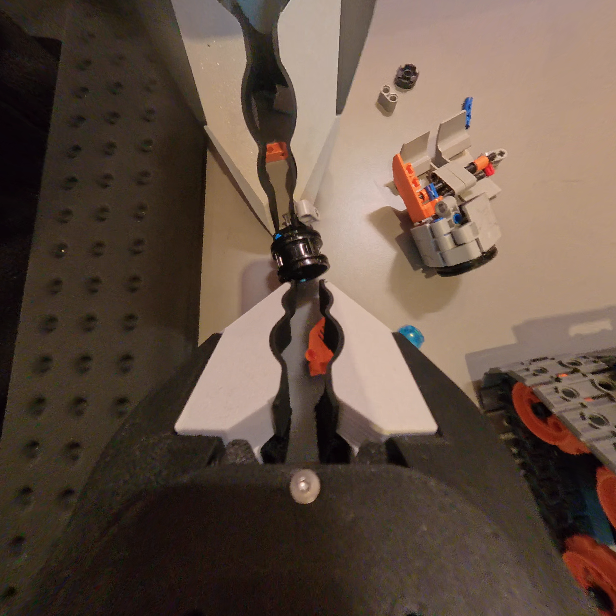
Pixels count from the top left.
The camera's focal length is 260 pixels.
(1) the surface at (x=395, y=98) further from lens than the surface at (x=26, y=281)
True or false?
Solution: True.
(2) I need to know if the surface at (x=288, y=226) is closer than 7 in to the camera. True or false?
Solution: True.
(3) Does the surface at (x=375, y=131) sit beyond the 10 in mark from the camera? True or false?
Solution: False.
(4) what is distance between the surface at (x=26, y=281) and the surface at (x=412, y=276)
Roughly is fine.
Solution: Straight line: 9 in.
(5) quick q: the surface at (x=105, y=97) under 10 in from the cam? True or false?
Solution: True.
(6) The surface at (x=375, y=131) from the surface at (x=105, y=97), distance? Roughly is fine.
Solution: Estimated: 7 in.
(7) is the camera less than 9 in away from the surface at (x=412, y=276)
True or false?
Solution: True.
